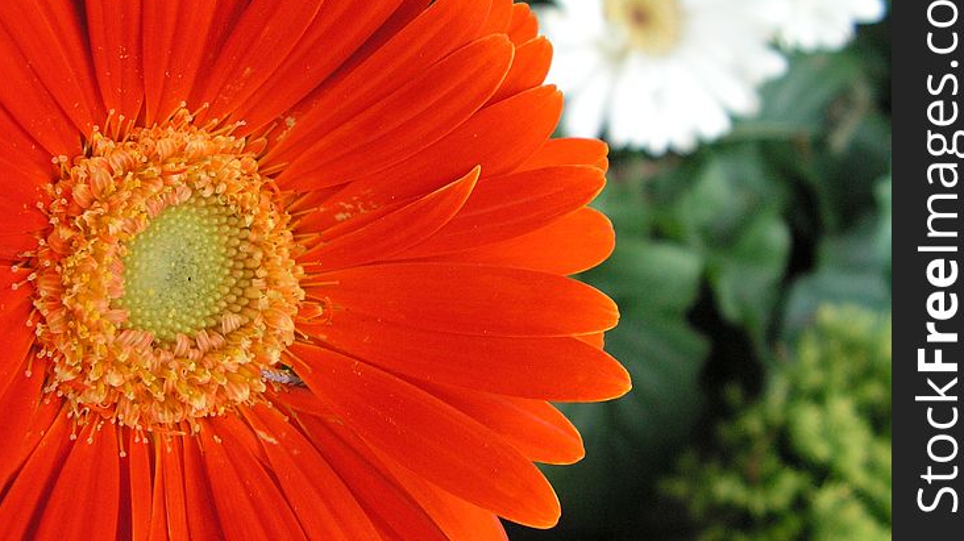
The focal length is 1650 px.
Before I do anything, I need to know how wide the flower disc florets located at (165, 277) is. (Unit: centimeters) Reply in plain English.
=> 2.7 centimeters wide.
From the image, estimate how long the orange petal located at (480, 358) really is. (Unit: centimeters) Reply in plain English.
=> Around 3.1 centimeters long.
